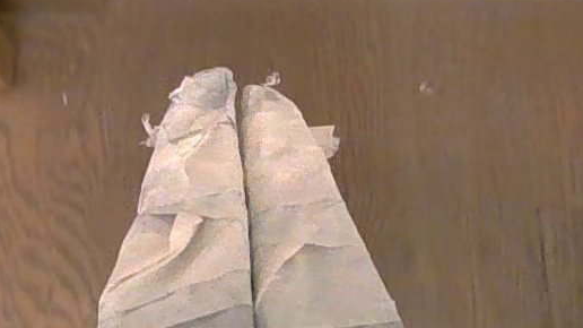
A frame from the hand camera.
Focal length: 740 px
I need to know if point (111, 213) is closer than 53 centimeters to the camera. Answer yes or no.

No

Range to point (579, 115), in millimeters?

779 millimeters

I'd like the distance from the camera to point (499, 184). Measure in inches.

29.6 inches

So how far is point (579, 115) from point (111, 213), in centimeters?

46.9 centimeters

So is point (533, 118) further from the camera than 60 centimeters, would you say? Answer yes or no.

Yes

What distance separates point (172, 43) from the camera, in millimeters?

758 millimeters

